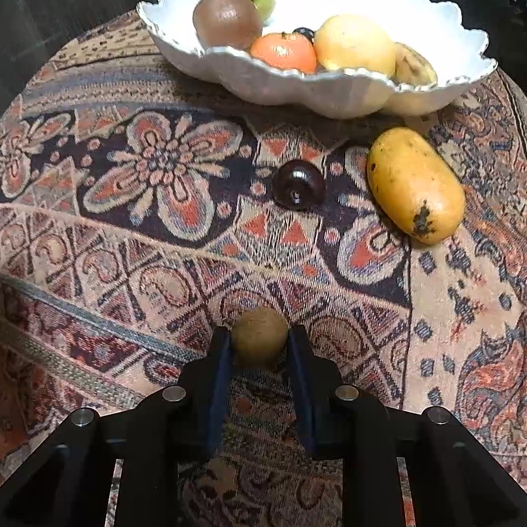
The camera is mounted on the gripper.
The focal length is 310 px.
In a horizontally flipped copy of this photo, which side of the dark round fruit at (x=299, y=185) would the yellow mango be on: left or right?
Answer: left
To drag the yellow mango toward the centre of the photo, which way should it be pulled, right or left?
Answer: left
